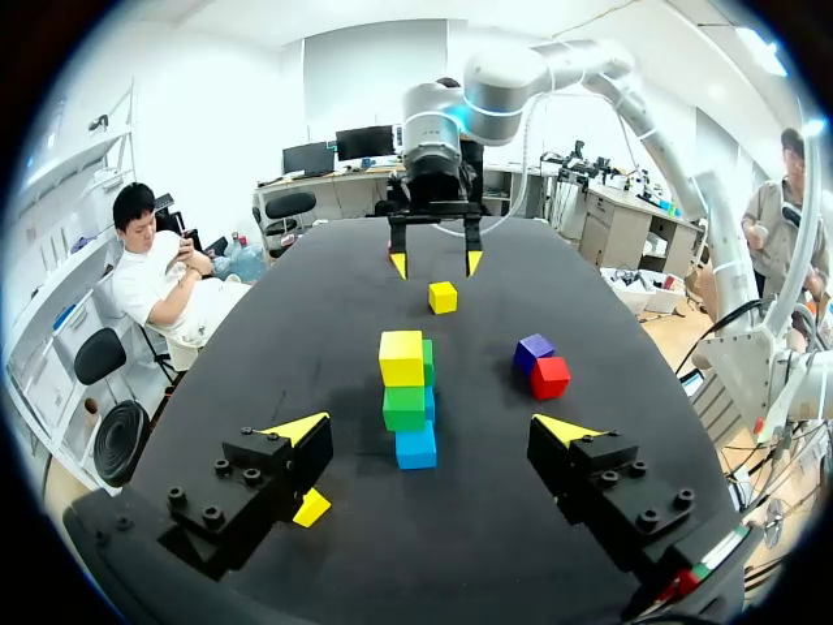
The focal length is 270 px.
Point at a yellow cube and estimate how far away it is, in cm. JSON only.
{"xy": [400, 348], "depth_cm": 19.4}
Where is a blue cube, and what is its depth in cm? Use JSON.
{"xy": [414, 445], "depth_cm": 19.2}
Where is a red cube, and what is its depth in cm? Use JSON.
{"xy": [551, 374], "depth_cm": 24.5}
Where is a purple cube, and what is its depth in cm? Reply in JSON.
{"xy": [534, 348], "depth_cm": 27.4}
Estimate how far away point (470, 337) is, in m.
0.337
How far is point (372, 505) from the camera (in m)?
0.176
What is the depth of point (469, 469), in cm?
20.3
